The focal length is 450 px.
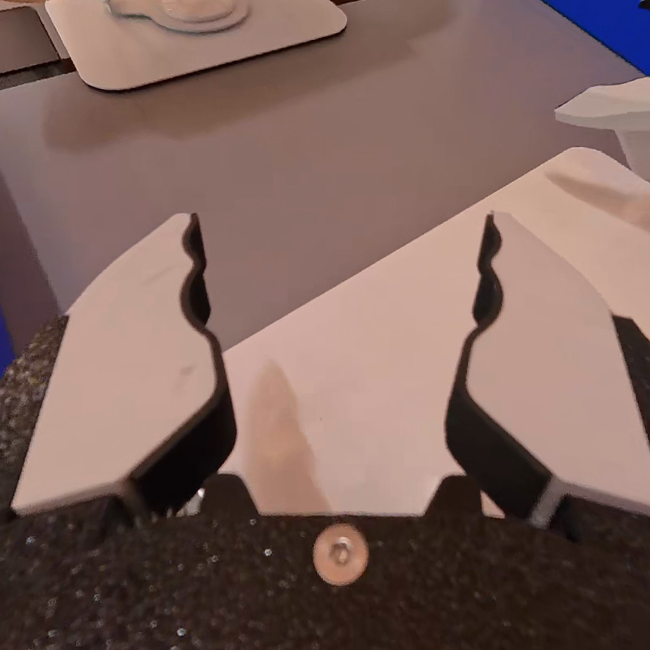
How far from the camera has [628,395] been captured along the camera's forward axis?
7.2 centimetres

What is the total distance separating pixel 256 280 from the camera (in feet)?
0.784

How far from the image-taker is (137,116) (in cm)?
29.4

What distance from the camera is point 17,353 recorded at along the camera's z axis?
21.7 cm

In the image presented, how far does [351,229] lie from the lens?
0.841 ft

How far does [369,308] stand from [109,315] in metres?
0.158

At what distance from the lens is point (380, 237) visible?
0.254 meters

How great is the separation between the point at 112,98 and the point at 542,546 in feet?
1.172

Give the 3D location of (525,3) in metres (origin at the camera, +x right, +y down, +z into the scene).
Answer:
(0.202, -0.325, 0.389)

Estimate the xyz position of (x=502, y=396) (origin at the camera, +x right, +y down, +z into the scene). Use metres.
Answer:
(0.028, 0.010, 0.073)

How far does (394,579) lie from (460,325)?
18.9cm

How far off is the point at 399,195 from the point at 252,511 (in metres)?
0.239

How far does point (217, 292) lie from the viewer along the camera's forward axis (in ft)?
0.771

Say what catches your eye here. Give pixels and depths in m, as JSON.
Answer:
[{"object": "white stand", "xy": [204, 32], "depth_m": 0.338}]

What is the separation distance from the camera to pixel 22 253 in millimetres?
242
